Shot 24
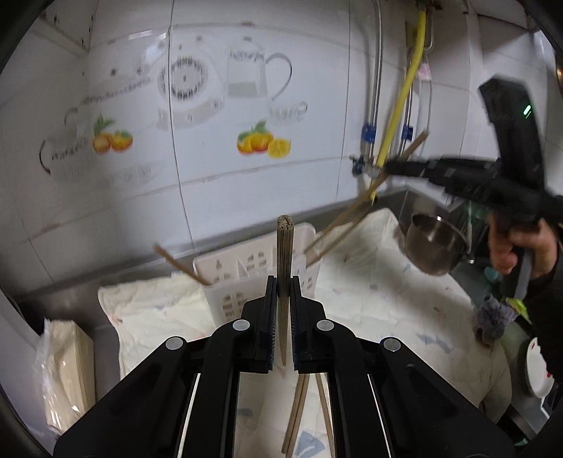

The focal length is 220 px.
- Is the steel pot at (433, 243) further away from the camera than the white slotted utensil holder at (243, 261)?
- Yep
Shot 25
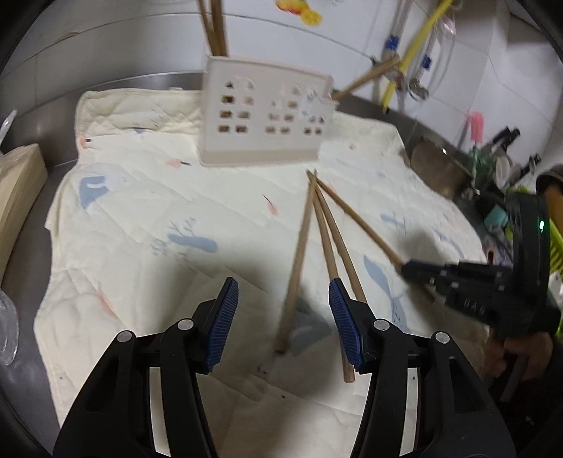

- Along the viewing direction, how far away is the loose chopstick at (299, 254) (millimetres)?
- About 198 mm
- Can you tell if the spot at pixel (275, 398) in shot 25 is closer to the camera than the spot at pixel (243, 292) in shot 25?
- Yep
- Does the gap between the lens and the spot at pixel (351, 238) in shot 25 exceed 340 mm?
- Nope
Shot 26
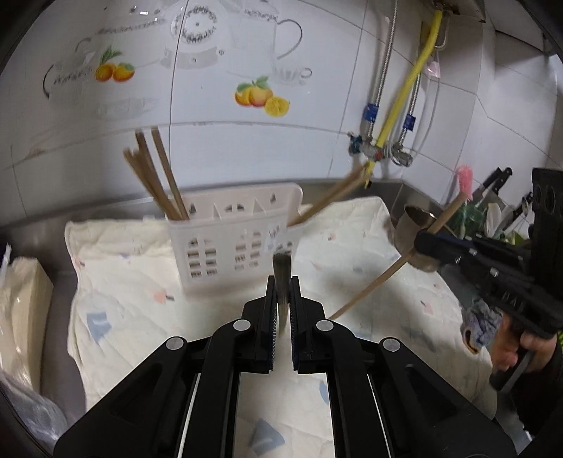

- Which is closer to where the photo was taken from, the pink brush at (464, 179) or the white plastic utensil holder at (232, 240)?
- The white plastic utensil holder
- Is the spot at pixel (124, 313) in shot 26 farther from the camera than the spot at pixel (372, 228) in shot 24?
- Nope
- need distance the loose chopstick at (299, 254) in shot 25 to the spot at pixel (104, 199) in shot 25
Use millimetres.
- About 219 mm
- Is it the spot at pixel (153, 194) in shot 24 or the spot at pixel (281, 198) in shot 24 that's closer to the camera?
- The spot at pixel (153, 194) in shot 24
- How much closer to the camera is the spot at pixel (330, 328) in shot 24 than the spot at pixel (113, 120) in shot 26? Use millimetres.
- 141 mm
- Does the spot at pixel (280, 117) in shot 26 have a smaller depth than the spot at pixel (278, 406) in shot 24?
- Nope
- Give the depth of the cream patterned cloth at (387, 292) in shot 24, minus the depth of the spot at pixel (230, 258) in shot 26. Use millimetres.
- 133 mm
